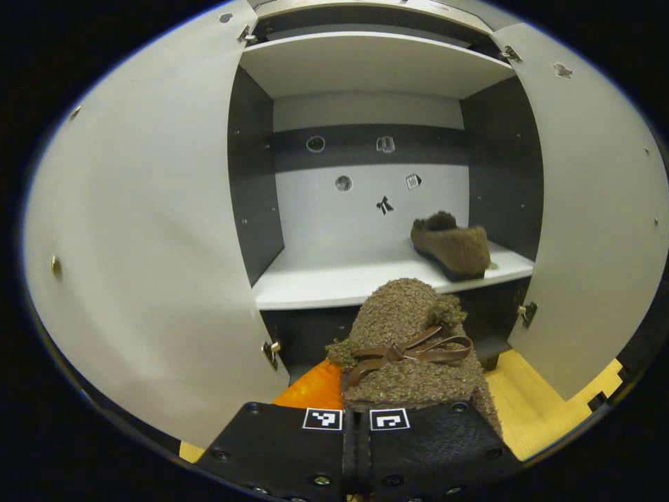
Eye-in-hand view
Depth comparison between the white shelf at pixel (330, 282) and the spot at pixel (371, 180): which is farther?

spot at pixel (371, 180)

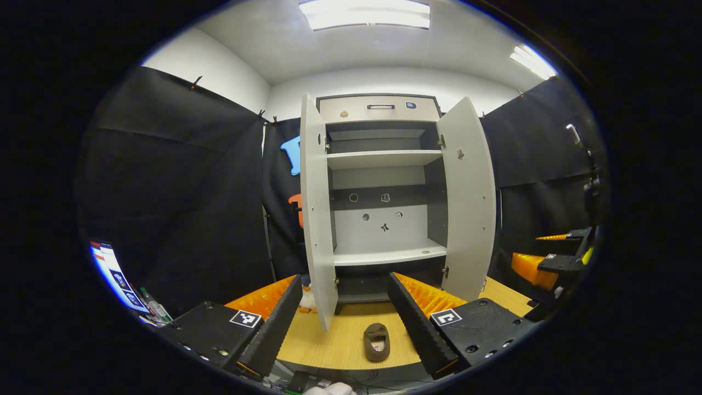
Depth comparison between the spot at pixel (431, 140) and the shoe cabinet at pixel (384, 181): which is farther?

shoe cabinet at pixel (384, 181)

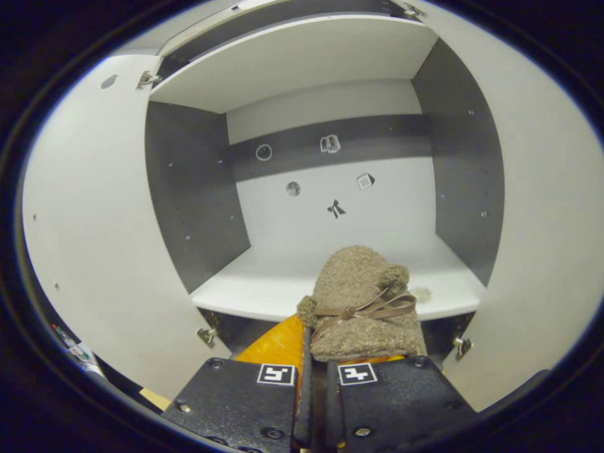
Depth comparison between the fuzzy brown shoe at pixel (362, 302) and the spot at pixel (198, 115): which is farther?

spot at pixel (198, 115)

